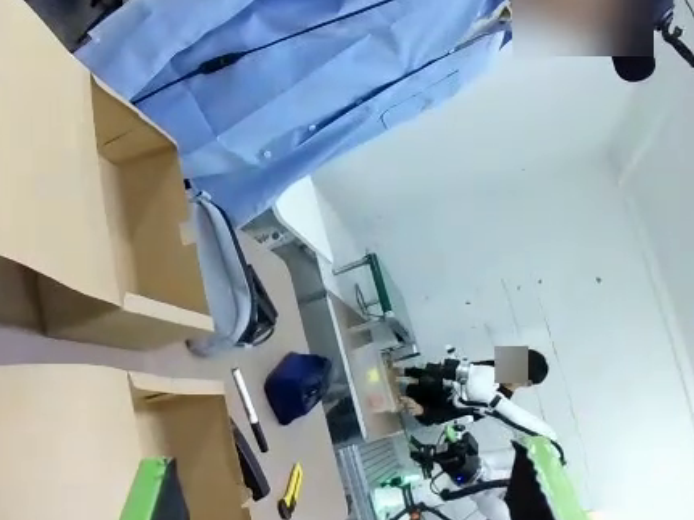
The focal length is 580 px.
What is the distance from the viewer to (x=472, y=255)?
3.756 metres

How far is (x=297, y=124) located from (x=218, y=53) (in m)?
0.158

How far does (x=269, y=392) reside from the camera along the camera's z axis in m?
0.952

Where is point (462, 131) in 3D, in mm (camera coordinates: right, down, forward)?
(665, -743, 3262)

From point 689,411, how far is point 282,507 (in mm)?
3280

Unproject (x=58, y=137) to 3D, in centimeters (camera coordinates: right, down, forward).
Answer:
(-22.1, -9.9, 40.9)

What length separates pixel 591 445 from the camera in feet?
10.663

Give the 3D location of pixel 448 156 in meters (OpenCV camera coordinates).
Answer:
(0.616, -0.629, 3.484)

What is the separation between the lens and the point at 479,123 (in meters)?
3.212

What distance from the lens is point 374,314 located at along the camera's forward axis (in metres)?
2.668

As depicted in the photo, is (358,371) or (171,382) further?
(358,371)

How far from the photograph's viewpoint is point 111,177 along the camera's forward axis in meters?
0.659

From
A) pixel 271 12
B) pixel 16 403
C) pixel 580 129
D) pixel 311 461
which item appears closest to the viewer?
pixel 16 403

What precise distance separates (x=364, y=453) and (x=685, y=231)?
7.242 ft

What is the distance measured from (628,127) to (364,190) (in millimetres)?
1740

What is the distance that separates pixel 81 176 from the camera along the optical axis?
44.2cm

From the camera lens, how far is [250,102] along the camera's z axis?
2.457 feet

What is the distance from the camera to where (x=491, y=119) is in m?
3.196

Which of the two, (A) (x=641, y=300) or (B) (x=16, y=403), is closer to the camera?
(B) (x=16, y=403)

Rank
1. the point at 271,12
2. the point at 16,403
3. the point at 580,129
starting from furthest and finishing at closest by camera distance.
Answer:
the point at 580,129, the point at 271,12, the point at 16,403

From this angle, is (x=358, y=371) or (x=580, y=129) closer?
(x=358, y=371)

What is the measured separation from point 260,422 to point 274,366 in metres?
0.160

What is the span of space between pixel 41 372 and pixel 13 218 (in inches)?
3.99
